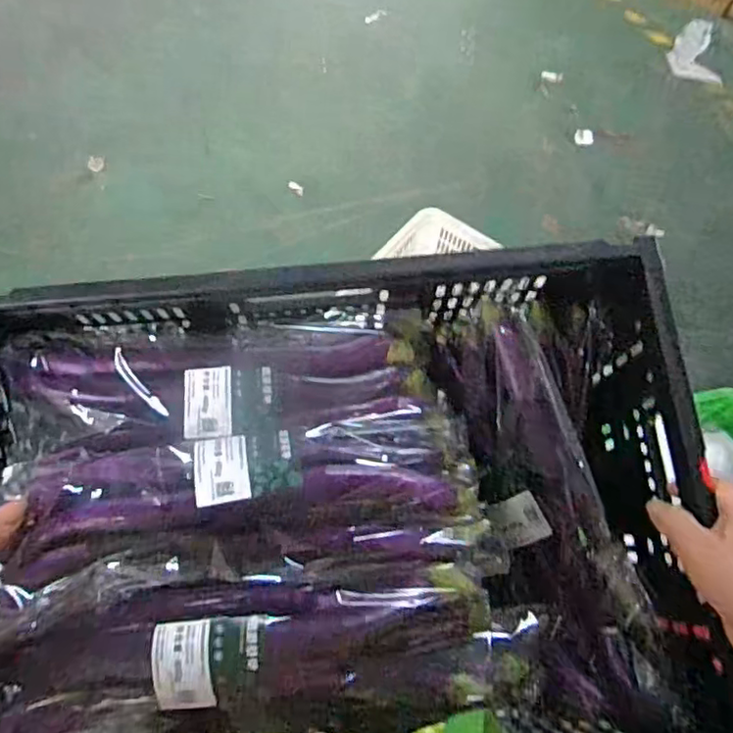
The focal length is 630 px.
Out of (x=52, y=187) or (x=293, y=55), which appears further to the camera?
(x=293, y=55)

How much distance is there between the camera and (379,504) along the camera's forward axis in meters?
0.501

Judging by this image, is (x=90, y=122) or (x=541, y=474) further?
(x=90, y=122)

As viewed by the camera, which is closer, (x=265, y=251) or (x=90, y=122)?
(x=265, y=251)

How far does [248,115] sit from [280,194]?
55.9 cm

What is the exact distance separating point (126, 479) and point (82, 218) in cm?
172.8

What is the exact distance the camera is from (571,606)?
0.569 m

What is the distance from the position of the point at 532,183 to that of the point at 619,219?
0.325 metres

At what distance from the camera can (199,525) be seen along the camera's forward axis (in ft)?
1.588

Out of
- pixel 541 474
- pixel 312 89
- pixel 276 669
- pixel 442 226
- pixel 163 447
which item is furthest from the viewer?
pixel 312 89

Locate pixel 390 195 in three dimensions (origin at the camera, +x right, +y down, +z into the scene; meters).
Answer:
(0.081, -0.588, 2.131)

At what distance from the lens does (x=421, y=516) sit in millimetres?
492

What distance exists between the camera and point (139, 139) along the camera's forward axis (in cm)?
224.3

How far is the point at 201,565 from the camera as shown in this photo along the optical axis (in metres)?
0.484

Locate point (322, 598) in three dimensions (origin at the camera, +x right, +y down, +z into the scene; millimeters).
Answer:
(-32, 167, 459)

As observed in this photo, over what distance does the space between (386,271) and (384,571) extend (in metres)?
0.265

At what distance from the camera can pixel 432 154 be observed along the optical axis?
92.66 inches

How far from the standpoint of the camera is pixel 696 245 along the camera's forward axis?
7.397 ft

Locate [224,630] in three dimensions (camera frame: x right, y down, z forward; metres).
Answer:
(-0.098, 0.182, 0.434)

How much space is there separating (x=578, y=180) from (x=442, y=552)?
210.3cm

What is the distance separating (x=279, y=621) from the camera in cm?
44.1

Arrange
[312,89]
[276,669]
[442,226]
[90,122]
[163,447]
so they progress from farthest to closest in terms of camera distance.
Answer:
[312,89] > [90,122] > [442,226] > [163,447] > [276,669]

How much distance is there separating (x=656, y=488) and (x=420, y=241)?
118.0 cm
